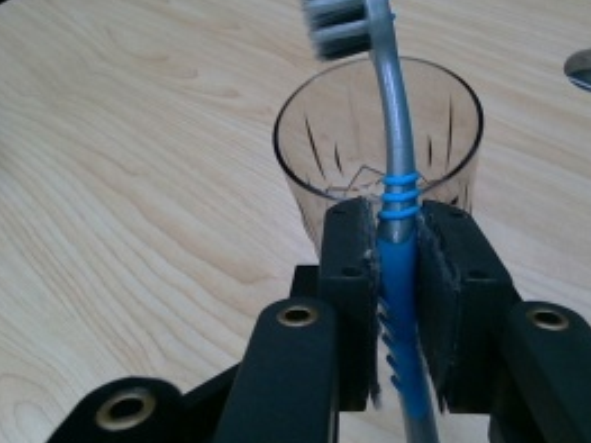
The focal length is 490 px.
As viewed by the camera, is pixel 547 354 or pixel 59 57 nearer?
pixel 547 354

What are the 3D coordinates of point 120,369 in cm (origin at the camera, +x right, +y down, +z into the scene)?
(-8.7, 7.5, 25.6)

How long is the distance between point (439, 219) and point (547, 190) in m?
0.201

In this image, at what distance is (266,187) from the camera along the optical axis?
1.015ft

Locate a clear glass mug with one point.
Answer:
[380,147]

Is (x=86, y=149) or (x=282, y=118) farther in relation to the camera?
(x=86, y=149)

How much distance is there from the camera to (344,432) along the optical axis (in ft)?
0.693

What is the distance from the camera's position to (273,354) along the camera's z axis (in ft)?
0.216

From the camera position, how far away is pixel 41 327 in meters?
0.285

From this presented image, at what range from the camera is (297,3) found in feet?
1.427

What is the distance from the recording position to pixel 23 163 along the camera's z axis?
1.248 ft

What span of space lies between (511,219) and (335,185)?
104mm

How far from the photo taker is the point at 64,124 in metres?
0.397

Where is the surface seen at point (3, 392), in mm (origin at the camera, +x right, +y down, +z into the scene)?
(-148, 87, 266)

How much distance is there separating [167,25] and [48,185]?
0.619 feet

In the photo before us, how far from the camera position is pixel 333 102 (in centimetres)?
20.5

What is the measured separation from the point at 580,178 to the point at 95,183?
12.16 inches
